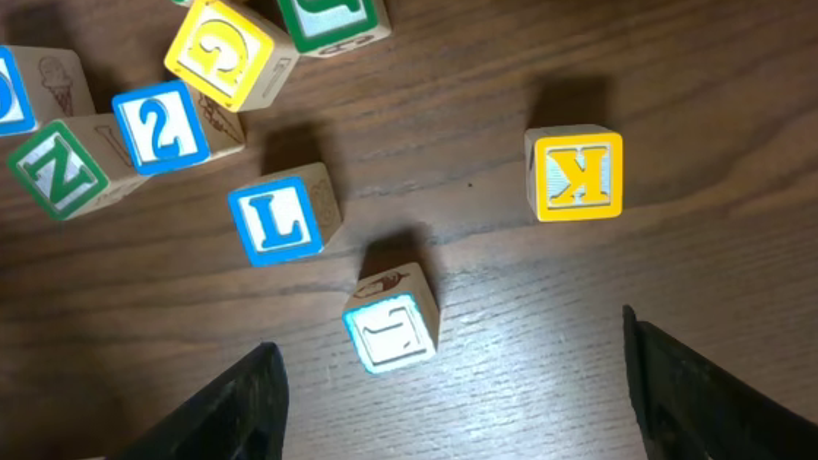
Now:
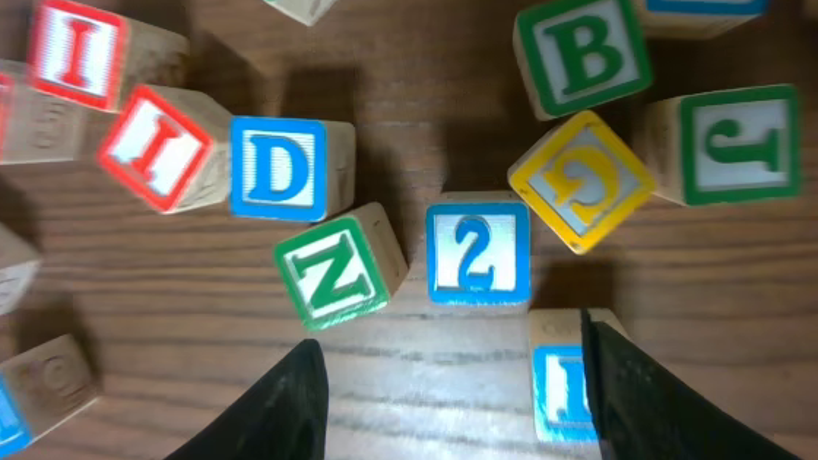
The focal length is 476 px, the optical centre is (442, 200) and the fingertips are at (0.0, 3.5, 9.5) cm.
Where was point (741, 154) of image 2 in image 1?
[326, 2]
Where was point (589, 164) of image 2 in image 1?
[219, 36]
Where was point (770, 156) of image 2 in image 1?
out of view
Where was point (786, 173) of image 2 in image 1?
[364, 10]
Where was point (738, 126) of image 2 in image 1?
out of view
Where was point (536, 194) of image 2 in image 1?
[189, 72]
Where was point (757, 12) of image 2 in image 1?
out of view
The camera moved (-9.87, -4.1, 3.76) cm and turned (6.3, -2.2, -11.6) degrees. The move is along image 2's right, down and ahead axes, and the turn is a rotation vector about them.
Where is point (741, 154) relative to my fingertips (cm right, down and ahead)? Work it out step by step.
Same point in image 1: (326, 2)
Lens distortion: small
Corrected for the turn = (326, 2) rotated by (-6.3, 2.2, 11.6) degrees = (384, 45)
Parallax in x = 384 - 741 = -357 px
Pixels from centre = 384 - 442 = -58 px
Depth = (focal length × move right - pixels from centre × move ahead) / parallax = (476 × (-9.87) - (-58) × 3.76) / (-357) = (-4698.12 - (-218.08)) / (-357) = -4480.04 / (-357) = 12.5 cm
Right of the camera = (x - centre x) × depth / focal length = (741 - 442) × 12.5 / 476 = 7.9 cm
Down from the camera = (y - centre y) × depth / focal length = (154 - 200) × 12.5 / 476 = -1.2 cm
Offset = (right, down, depth) - fingertips = (7.9, -1.2, 12.5) - (0.0, 3.5, 9.5) = (7.9, -4.7, 3.0) cm
Between the fingers? no
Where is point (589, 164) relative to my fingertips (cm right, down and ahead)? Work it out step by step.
Same point in image 1: (219, 36)
Lens distortion: small
Corrected for the turn = (219, 36) rotated by (-6.3, 2.2, 11.6) degrees = (278, 57)
Parallax in x = 278 - 589 = -311 px
Pixels from centre = 278 - 442 = -164 px
Depth = (focal length × move right - pixels from centre × move ahead) / parallax = (476 × (-9.87) - (-164) × 3.76) / (-311) = (-4698.12 - (-616.64)) / (-311) = -4081.48 / (-311) = 13.1 cm
Right of the camera = (x - centre x) × depth / focal length = (589 - 442) × 13.1 / 476 = 4.0 cm
Down from the camera = (y - centre y) × depth / focal length = (164 - 200) × 13.1 / 476 = -1.0 cm
Offset = (right, down, depth) - fingertips = (4.0, -1.0, 13.1) - (0.0, 3.5, 9.5) = (4.0, -4.5, 3.6) cm
Between the fingers? no
